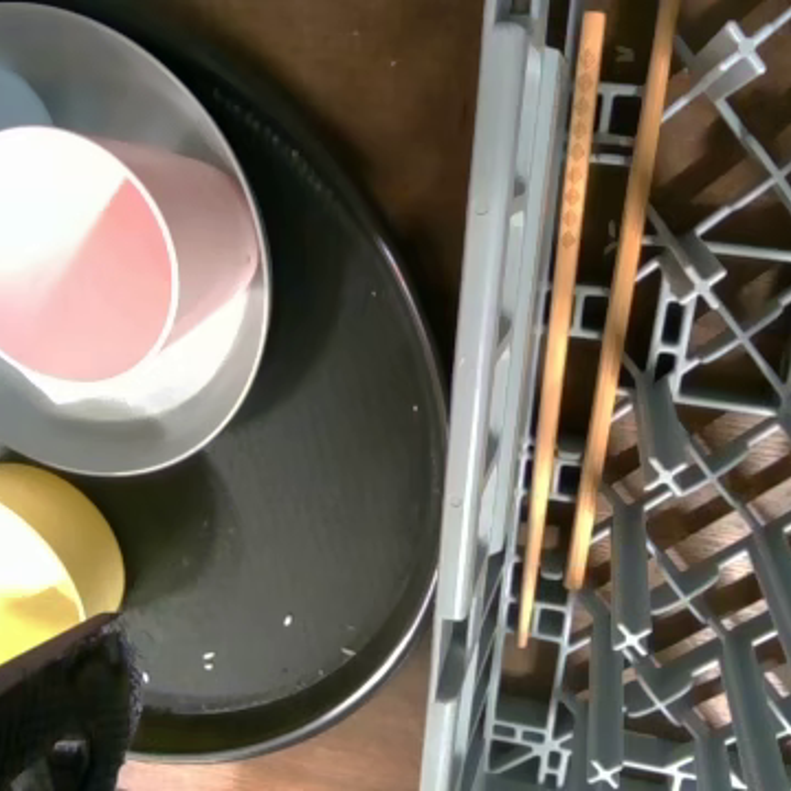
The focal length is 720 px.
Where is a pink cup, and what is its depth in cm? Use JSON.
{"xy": [95, 229], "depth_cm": 24.9}
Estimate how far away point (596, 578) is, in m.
0.306
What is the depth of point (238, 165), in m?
0.258
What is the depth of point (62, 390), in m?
0.326
